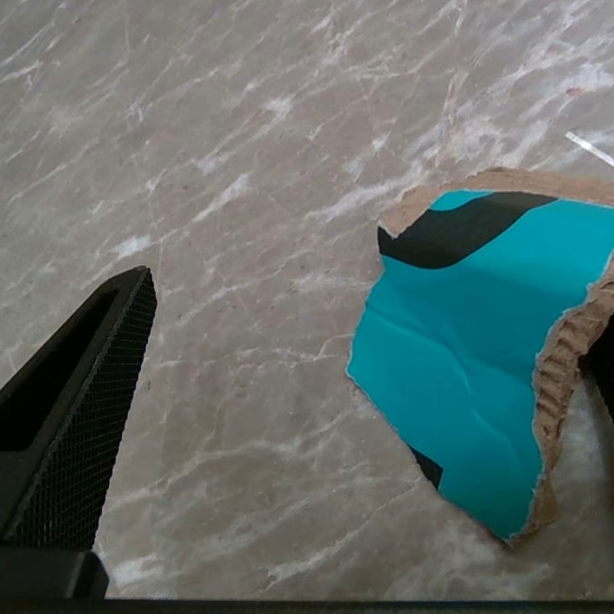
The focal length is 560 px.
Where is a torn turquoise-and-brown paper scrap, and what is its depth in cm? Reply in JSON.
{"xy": [517, 247], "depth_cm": 10.6}
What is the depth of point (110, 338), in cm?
10.3
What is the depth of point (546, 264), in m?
0.102
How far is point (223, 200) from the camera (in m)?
0.197
